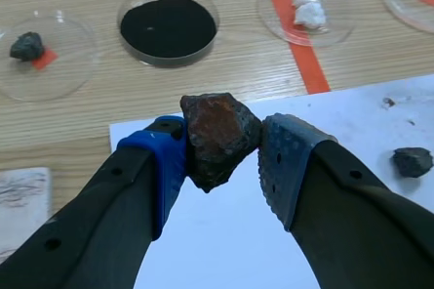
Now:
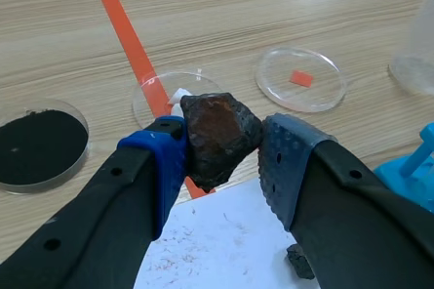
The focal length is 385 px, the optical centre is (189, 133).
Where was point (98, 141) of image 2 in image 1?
[225, 31]
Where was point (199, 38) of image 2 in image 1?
out of view
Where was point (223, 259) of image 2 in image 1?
hidden
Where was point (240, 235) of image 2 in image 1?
[351, 132]
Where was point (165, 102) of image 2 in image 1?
[289, 3]
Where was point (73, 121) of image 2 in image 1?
[202, 10]
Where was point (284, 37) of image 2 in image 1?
out of view
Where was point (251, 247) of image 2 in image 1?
[360, 144]
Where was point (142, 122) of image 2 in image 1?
[266, 19]
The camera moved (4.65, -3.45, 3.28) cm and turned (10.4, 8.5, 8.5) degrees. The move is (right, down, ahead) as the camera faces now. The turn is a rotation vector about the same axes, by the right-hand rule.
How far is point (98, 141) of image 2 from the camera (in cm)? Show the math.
Match in image 1: (225, 31)
Lens distortion: small
Without the rotation = (225, 31) rotated by (-10.4, -8.5, -8.5) degrees = (158, 103)
Parallax in x = 158 − 98 = 60 px
Pixels from centre = 158 − 189 = -31 px
Depth = (focal length × move right − pixels from centre × move ahead) / parallax = (385 × 4.65 − (-31) × 3.28) / 60 = (1790.25 − (-101.68)) / 60 = 1891.93 / 60 = 31.5 cm
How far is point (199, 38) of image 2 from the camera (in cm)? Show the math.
Match in image 1: out of view, so can't triangulate
Estimated depth ≈ 42.1 cm
